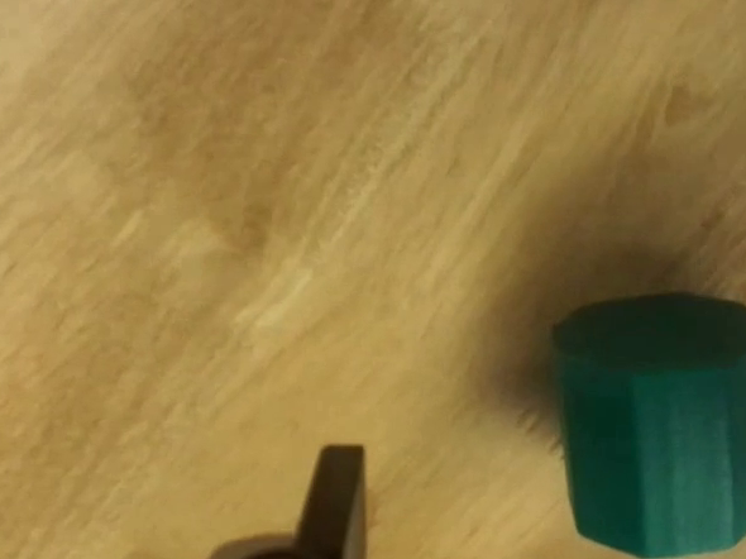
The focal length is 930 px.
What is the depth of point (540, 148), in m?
0.176
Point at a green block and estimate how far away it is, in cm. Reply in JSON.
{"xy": [670, 444], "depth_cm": 15.8}
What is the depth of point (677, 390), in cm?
15.5
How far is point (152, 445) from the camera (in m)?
0.201
